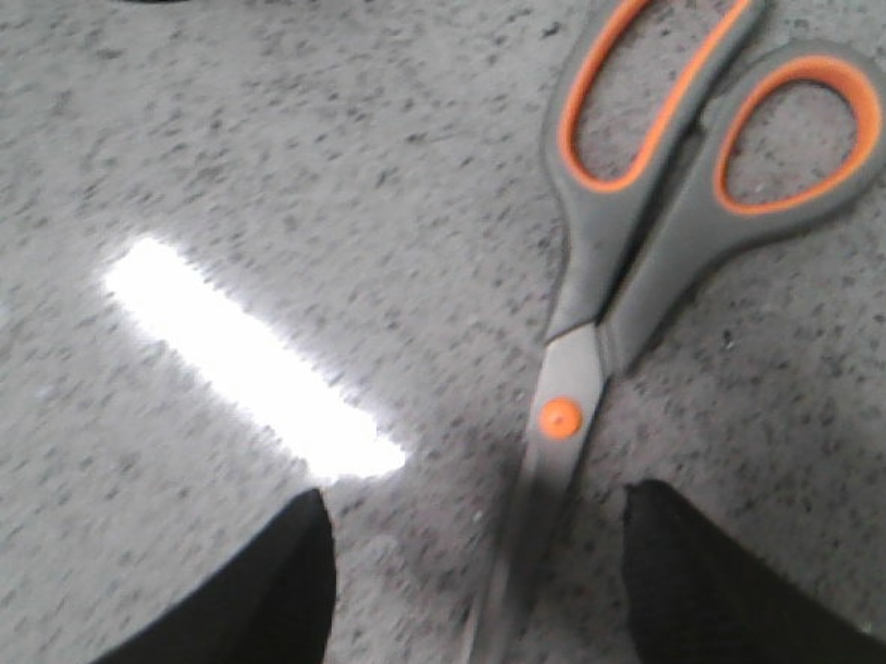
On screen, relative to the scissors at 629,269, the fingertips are lower.
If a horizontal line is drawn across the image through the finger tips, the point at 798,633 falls below it.
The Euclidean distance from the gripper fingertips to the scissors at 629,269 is 9 cm.
